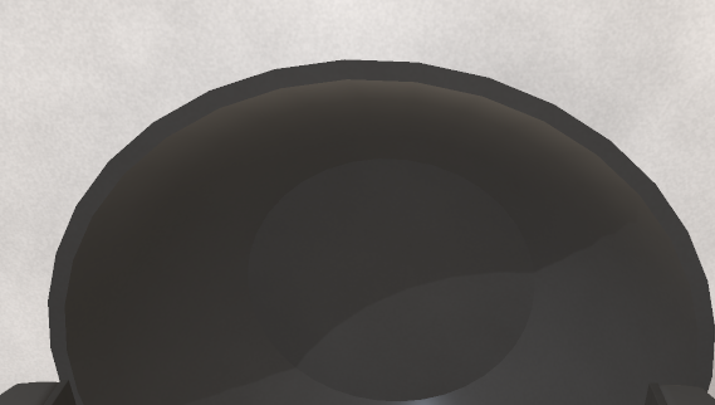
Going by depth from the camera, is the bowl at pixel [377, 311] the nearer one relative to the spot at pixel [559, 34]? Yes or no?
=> no
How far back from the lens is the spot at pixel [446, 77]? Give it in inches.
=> Its depth is about 4.1 in.
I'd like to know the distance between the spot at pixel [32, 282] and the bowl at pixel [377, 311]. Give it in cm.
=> ~8.4 cm
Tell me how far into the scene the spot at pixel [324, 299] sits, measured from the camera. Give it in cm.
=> Around 16.3 cm.
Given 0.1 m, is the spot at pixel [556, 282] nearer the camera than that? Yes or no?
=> no
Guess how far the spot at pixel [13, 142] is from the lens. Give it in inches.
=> That's 6.2 in.
